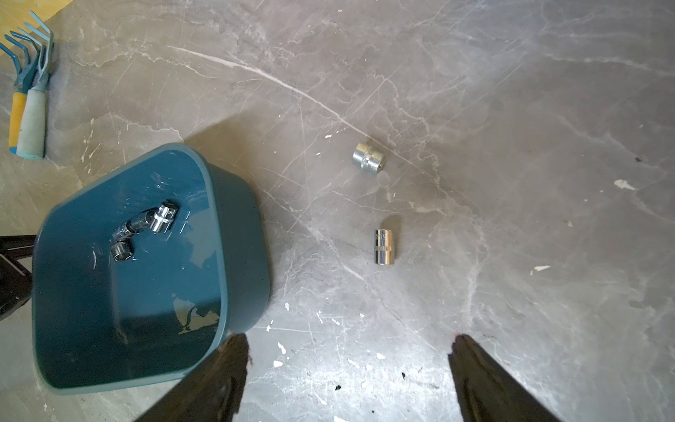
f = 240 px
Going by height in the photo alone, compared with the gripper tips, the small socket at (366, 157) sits higher.
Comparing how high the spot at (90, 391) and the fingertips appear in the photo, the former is lower.
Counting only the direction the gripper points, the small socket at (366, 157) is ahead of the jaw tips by 13 cm.
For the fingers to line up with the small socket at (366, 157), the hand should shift 2 cm to the right.
